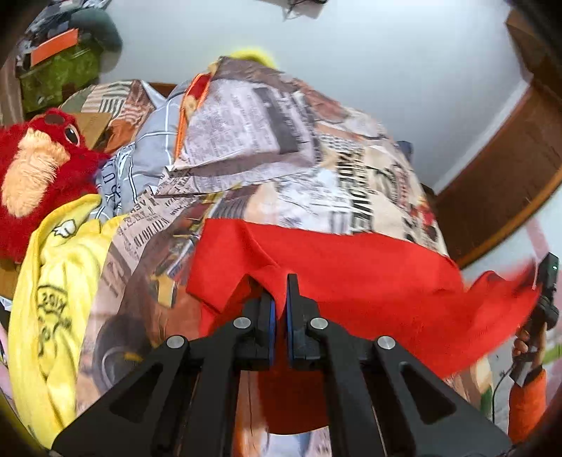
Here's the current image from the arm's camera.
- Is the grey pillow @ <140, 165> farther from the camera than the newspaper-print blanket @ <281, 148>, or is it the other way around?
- the newspaper-print blanket
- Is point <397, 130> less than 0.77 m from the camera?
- no
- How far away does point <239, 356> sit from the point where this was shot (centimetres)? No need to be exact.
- around 6 cm
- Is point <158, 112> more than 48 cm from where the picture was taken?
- no
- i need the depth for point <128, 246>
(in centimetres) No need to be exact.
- around 22 cm
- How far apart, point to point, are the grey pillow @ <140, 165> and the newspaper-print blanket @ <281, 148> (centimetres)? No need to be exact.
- around 25 cm
